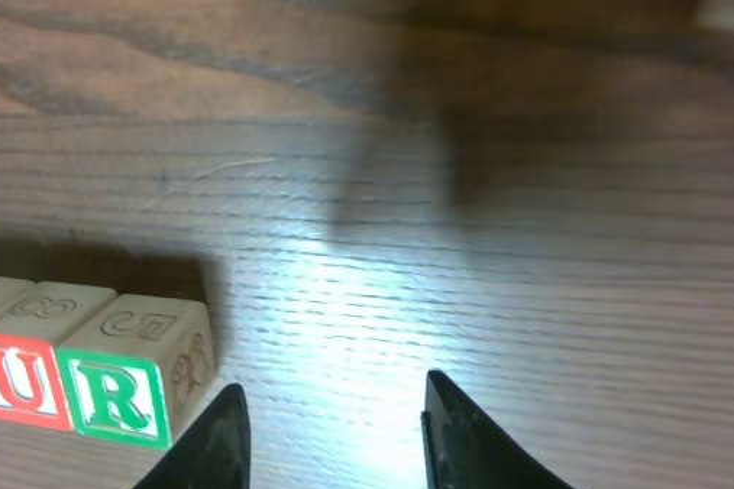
Question: Find the distance between the block at x=135, y=360 and the camera.
Answer: 4.6 in, roughly.

Question: Let me know whether the block at x=135, y=360 exceeds 2.5 in in width.
Answer: no

